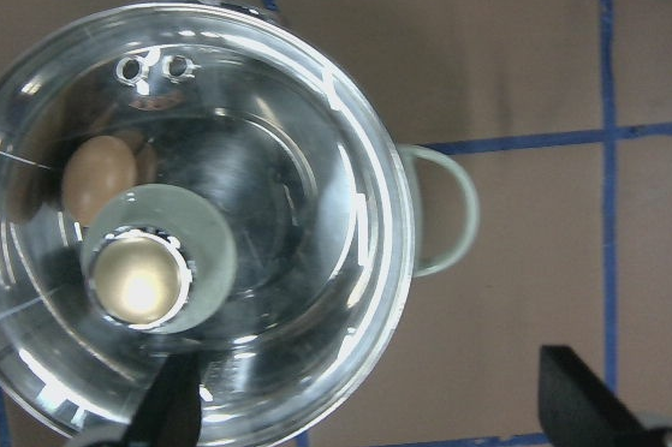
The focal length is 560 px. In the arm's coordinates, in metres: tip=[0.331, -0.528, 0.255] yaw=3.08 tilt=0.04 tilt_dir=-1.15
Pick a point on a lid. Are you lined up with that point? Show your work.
Lid: at (271, 114)
Going straight down, the gripper lands at: (349, 232)
Offset right in the image ≈ -0.050 m
Offset up in the image ≈ 0.077 m
Image right, in the arm's axes = (cos(yaw), sin(yaw)) = (cos(3.08), sin(3.08)) = (-0.998, 0.062)
Image up, in the arm's axes = (-sin(yaw), cos(yaw)) = (-0.062, -0.998)
Move = offset right × image right + offset up × image up = -0.050 × (-0.998, 0.062) + 0.077 × (-0.062, -0.998) = (0.045, -0.080) m
Target = tip + move = (0.331, -0.528) + (0.045, -0.080) = (0.376, -0.608) m
Distance to move = √(0.045² + (-0.080)²) = 0.092 m
Lined up (within 0.02 m)? 0.092 ≥ 0.02, so no
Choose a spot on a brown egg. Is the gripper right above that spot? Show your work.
Brown egg: at (100, 171)
Going straight down, the gripper lands at: (349, 232)
Offset right in the image ≈ -0.153 m
Offset up in the image ≈ 0.044 m
Image right, in the arm's axes = (cos(yaw), sin(yaw)) = (cos(3.08), sin(3.08)) = (-0.998, 0.062)
Image up, in the arm's axes = (-sin(yaw), cos(yaw)) = (-0.062, -0.998)
Move = offset right × image right + offset up × image up = -0.153 × (-0.998, 0.062) + 0.044 × (-0.062, -0.998) = (0.150, -0.053) m
Target = tip + move = (0.331, -0.528) + (0.150, -0.053) = (0.481, -0.581) m
Distance to move = √(0.150² + (-0.053)²) = 0.159 m
Lined up (within 0.02 m)? 0.159 ≥ 0.02, so no
